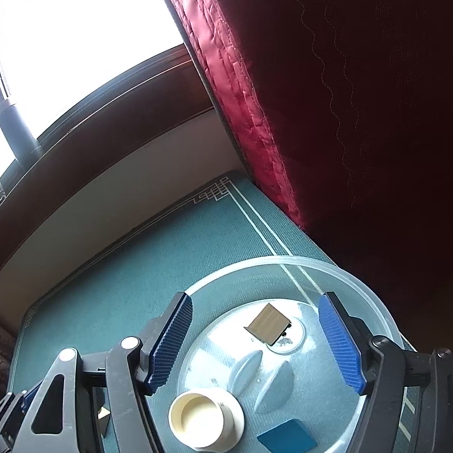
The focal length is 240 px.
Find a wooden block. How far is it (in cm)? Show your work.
Position in the image: (267, 328)
Edges: (257, 338), (279, 311)
Span in pixels = sqrt((279 - 257)^2 + (338 - 311)^2) = 35 px
Real span: about 3.1 cm
Distance from the camera = focal length * real span / span in pixels = 240 * 3.1 / 35 = 21.3 cm
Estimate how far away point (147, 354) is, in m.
0.069
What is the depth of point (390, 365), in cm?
5.9
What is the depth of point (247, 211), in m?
0.363
